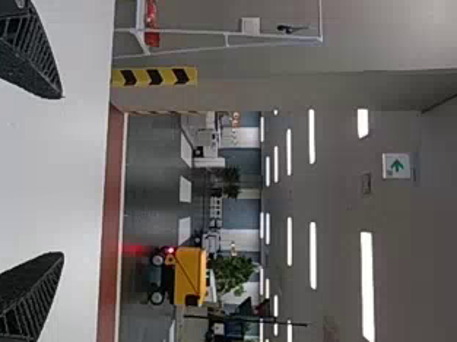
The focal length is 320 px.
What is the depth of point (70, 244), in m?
0.452
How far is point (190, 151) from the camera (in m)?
8.444
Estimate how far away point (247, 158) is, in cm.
1230.1
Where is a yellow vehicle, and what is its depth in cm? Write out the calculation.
Pixel: (181, 260)
Opposite edges: (178, 247), (178, 304)
Span in the image = 304 - 247 = 57 px
Physical span ≈ 73.5 cm
Distance from the camera = focal length * physical span / span in the image = 320 * 73.5 / 57 = 412.6 cm
